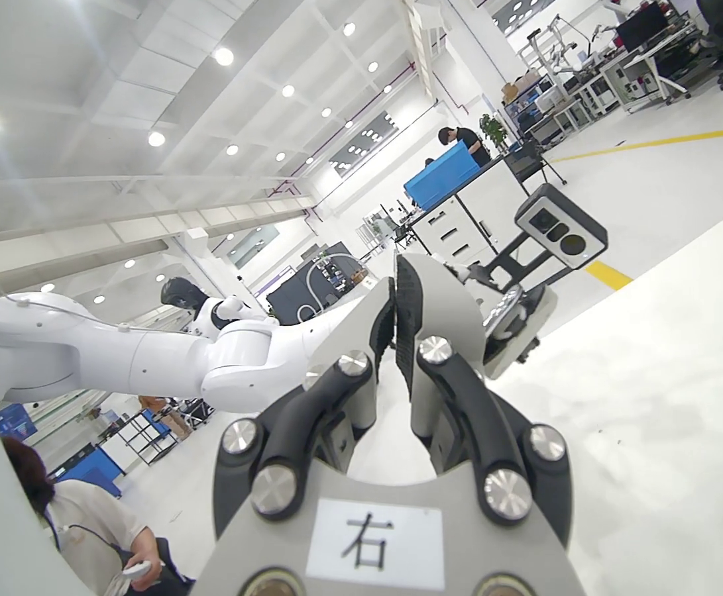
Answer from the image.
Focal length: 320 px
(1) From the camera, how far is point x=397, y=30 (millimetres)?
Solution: 4738 millimetres
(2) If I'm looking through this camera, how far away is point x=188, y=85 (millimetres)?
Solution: 3369 millimetres
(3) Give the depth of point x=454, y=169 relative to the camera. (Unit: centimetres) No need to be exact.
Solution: 198 centimetres
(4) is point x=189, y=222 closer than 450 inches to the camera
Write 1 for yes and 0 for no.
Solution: 1
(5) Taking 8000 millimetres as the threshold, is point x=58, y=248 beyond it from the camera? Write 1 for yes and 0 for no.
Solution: 0
